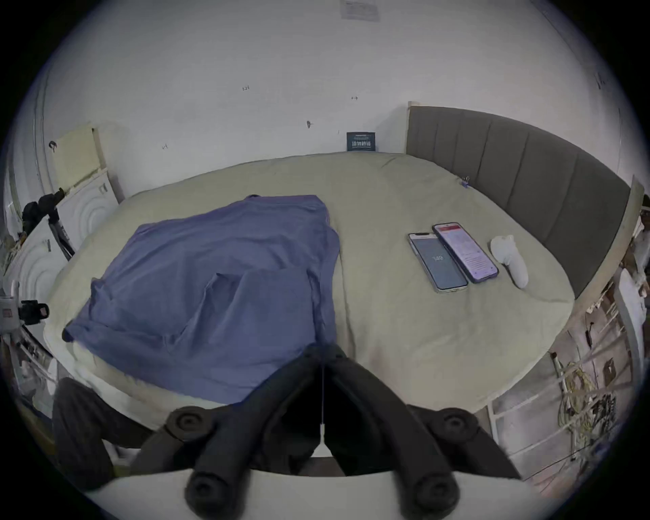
Where along the depth axis is the surface at (333, 111), counting from the camera? -> About 88.8 cm
camera to the surface at (425, 134) distance pls -> About 72.2 cm
Please tell me whether the surface at (405, 144) or the surface at (340, 316) is farther from the camera. -> The surface at (405, 144)
In this picture, how far from the camera is the surface at (455, 155)? -> About 55.0 cm
How much distance separates the camera from the surface at (235, 169)? -> About 89.8 cm
